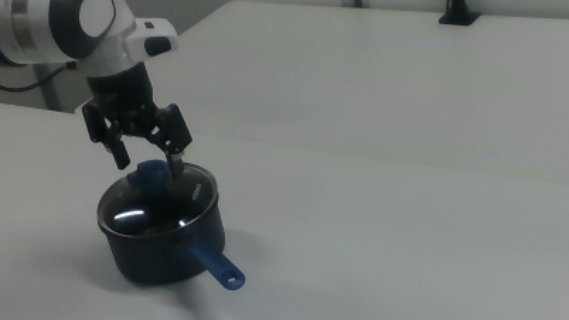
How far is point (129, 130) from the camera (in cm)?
114.9
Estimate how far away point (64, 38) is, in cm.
93.4
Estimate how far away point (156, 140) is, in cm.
113.2
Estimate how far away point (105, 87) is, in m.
1.08
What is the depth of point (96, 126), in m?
1.17
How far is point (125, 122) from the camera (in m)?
1.14
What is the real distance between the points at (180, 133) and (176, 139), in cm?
2.1
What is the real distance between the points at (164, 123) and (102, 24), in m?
0.17
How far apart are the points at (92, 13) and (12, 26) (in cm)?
8.6
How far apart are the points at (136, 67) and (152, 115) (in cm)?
6.5
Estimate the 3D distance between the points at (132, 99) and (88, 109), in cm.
9.5
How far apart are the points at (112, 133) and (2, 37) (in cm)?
24.2
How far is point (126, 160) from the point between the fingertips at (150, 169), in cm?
4.4
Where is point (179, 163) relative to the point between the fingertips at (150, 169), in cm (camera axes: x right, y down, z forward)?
4.6, -0.6, -3.7
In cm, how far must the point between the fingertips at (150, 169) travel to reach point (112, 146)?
6.1
